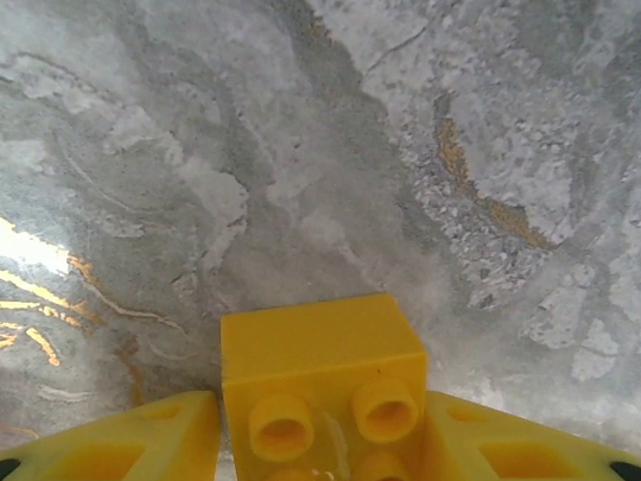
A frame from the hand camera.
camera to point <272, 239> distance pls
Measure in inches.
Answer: 3 inches
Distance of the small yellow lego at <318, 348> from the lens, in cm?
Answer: 7 centimetres
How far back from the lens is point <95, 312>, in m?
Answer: 0.08 metres
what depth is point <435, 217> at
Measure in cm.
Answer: 8 centimetres
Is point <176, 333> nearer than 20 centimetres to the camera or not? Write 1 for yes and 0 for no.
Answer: 1
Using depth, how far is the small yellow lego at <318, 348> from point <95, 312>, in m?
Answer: 0.04 metres
